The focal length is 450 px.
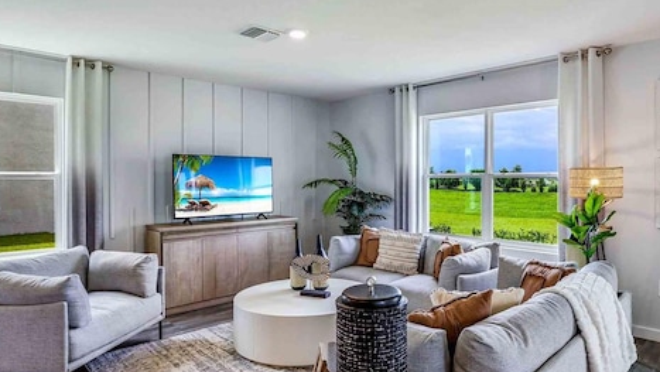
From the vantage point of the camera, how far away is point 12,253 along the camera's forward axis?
4348 mm

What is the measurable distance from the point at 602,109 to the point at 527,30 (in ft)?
3.61

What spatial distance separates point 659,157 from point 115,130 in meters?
5.04

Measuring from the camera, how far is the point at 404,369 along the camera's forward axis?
4.53 ft

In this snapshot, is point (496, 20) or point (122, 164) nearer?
point (496, 20)

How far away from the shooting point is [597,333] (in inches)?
79.7

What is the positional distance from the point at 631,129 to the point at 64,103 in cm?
512

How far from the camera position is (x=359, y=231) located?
558cm

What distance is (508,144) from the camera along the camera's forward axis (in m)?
4.51

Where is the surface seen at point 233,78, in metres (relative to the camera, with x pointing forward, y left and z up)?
(5.15, 1.06, 1.21)

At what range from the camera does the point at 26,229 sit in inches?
175

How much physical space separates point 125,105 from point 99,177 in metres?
0.80

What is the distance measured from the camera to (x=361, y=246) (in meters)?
4.69

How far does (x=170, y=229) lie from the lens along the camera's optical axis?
460 cm

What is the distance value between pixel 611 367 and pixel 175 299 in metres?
3.82

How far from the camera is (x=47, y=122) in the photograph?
4498mm

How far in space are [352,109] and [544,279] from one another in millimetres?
4104

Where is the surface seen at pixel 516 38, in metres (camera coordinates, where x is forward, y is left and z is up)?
(3.44, -1.50, 1.18)

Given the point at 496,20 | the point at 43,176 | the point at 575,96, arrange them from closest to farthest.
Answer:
the point at 496,20
the point at 575,96
the point at 43,176

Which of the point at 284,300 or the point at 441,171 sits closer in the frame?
the point at 284,300

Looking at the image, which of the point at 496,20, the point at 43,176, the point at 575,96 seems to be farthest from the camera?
the point at 43,176

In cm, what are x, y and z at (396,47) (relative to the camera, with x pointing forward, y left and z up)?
(377, -58, 119)

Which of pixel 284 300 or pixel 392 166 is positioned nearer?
pixel 284 300
